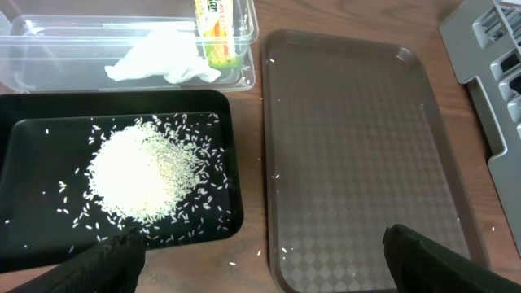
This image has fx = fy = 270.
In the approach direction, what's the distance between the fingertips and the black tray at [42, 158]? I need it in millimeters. 198 millimeters
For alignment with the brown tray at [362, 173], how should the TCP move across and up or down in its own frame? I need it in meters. 0.144 meters right, 0.129 meters down
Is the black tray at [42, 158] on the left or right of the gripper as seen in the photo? Left
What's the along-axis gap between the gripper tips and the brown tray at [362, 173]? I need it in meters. 0.253 meters
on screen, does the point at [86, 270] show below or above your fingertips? Below
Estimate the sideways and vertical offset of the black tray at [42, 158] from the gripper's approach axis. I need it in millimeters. 257 millimeters left, 75 millimeters down
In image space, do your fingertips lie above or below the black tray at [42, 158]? Below
